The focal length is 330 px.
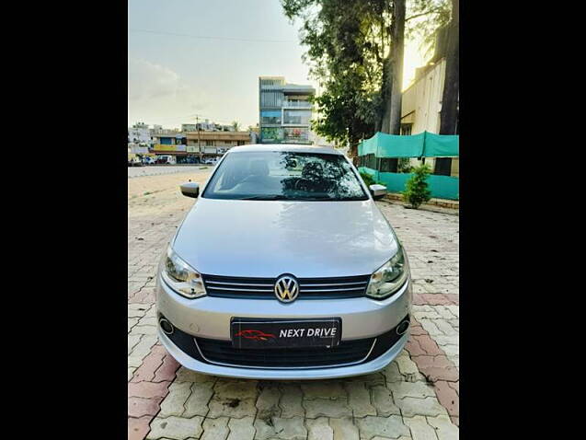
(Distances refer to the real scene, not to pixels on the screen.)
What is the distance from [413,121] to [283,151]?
17.3 metres

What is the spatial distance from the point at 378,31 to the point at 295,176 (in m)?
13.1

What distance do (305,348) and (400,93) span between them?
1224 centimetres

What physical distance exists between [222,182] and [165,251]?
110 cm

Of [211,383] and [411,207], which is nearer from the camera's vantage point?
[211,383]

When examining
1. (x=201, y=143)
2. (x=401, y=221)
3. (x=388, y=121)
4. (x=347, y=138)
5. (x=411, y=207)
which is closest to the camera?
(x=401, y=221)

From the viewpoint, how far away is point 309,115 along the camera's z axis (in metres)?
63.5

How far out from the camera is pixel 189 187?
10.5 feet

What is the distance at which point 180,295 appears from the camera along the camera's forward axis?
1767mm

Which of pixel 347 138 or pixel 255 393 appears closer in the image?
pixel 255 393

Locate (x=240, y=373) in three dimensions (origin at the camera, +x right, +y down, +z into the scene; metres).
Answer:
(-0.27, 0.78, 1.66)

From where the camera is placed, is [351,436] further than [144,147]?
No

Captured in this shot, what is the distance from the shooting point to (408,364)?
225 cm

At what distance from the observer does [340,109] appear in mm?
17371

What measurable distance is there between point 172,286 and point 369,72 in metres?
14.3

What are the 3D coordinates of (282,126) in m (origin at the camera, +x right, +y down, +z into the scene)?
(-1.99, -18.37, 63.97)

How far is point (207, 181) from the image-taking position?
3.04 meters

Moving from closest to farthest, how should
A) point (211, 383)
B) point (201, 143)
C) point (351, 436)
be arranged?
point (351, 436) → point (211, 383) → point (201, 143)

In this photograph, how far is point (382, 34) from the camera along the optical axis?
12916 mm

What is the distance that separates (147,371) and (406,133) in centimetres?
2134

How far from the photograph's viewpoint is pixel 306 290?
171 centimetres

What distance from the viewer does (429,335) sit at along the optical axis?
264cm

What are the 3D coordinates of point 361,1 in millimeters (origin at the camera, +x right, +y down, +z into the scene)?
(2381, -7539, 11215)
